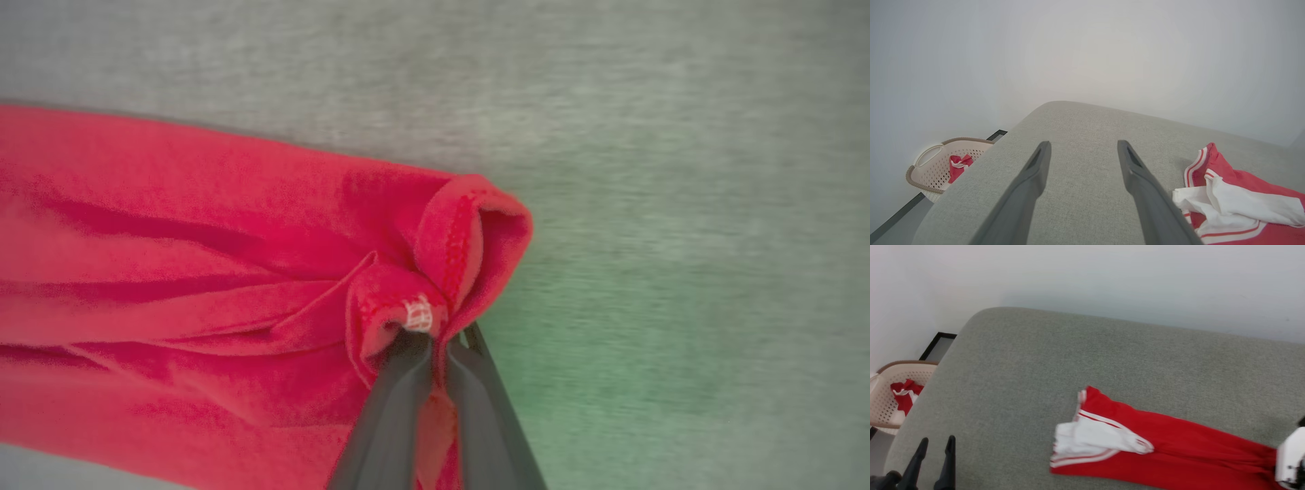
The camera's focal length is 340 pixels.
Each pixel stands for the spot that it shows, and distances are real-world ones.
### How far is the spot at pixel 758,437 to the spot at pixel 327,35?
approx. 180mm

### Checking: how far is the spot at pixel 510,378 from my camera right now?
approx. 110mm

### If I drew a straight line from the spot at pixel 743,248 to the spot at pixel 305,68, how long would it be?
approx. 132mm

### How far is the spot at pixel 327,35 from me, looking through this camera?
approx. 90mm

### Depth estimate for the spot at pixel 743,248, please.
approx. 92mm

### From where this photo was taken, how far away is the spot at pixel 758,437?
approx. 104mm

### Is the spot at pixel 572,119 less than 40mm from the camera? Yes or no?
no

